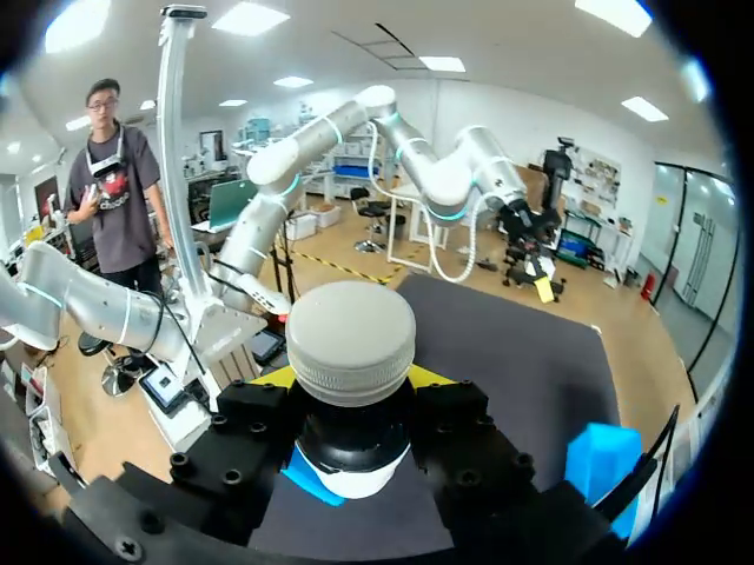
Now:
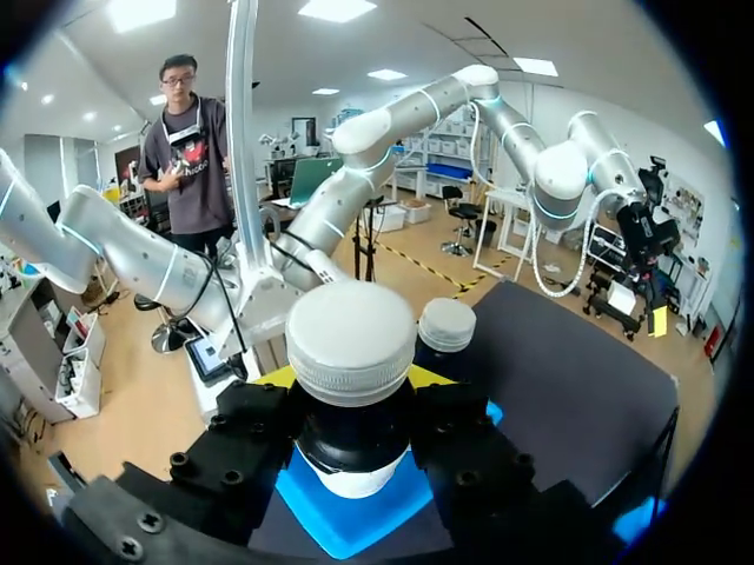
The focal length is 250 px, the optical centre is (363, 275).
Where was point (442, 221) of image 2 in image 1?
[352, 222]
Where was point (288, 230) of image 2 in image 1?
[218, 259]
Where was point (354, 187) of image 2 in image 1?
[270, 213]
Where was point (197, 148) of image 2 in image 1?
[117, 180]
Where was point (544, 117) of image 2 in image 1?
[450, 110]
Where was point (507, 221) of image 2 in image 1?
[415, 213]
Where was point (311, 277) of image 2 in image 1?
[245, 298]
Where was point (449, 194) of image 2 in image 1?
[357, 195]
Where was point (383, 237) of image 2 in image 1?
[298, 245]
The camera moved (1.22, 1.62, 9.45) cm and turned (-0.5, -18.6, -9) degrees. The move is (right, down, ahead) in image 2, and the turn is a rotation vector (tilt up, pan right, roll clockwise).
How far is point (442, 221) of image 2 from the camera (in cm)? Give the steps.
Same point in image 1: (352, 222)
Lens distortion: small
Without the rotation = (352, 222) rotated by (0.5, 18.6, 9) degrees = (444, 223)
Disparity in x = 444 - 442 = 2 px, too small to triangulate
Estimated depth ≈ 324.0 cm
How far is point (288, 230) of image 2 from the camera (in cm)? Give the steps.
Same point in image 1: (218, 259)
Lens distortion: too large to triangulate
Estimated depth ≈ 54.1 cm
